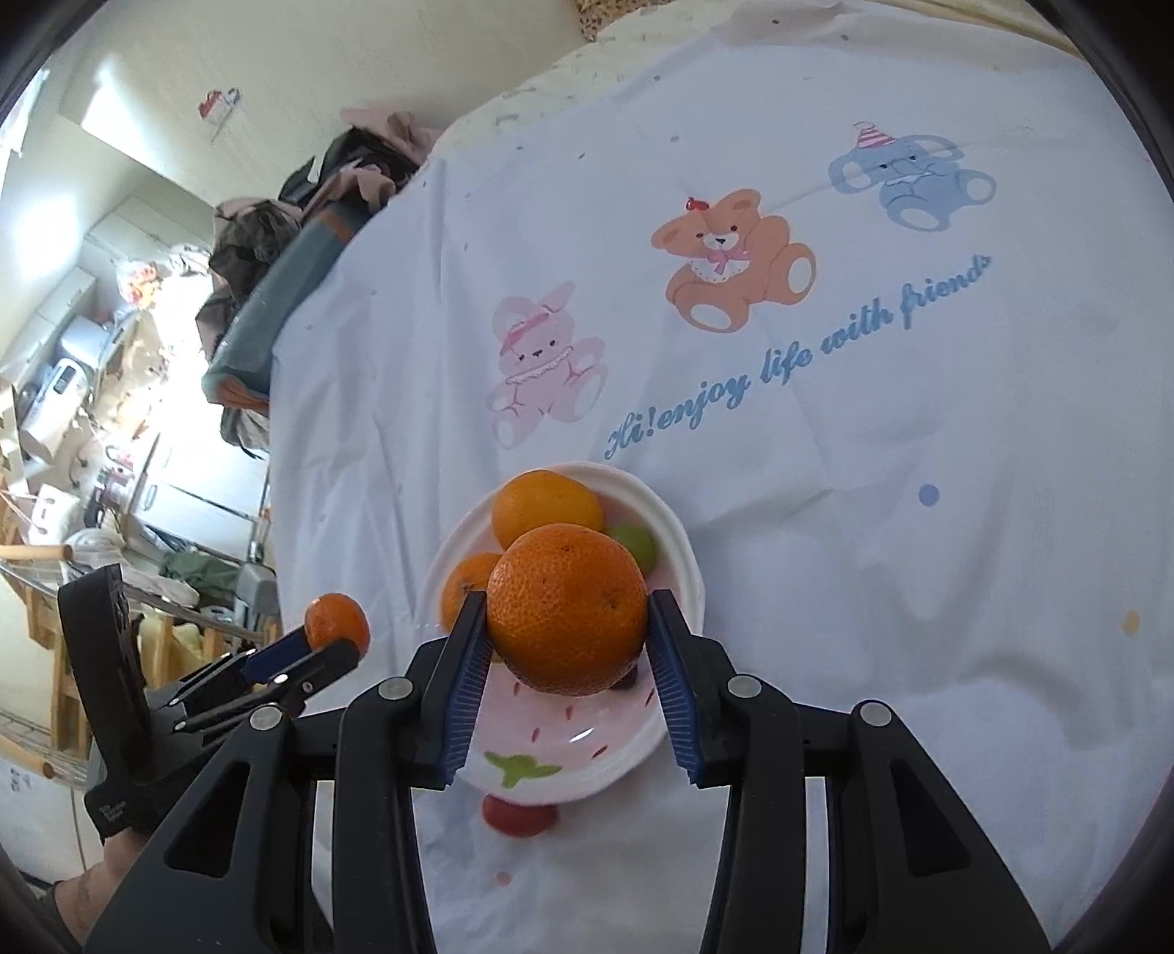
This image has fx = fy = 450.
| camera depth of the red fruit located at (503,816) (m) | 0.191 |
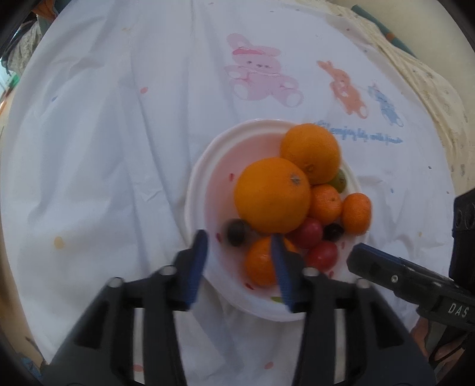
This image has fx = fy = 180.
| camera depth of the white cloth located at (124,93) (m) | 0.143 |
